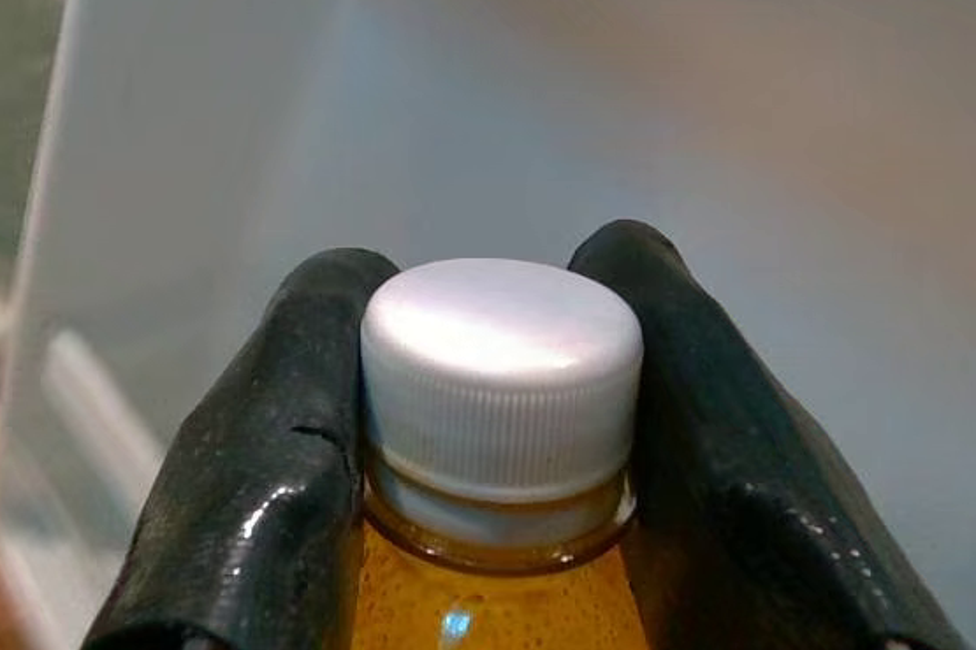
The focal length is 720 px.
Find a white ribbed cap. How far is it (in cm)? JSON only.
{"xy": [502, 362], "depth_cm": 6.3}
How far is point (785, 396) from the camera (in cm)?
6.5
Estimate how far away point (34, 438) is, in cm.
24.8
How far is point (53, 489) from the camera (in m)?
0.248
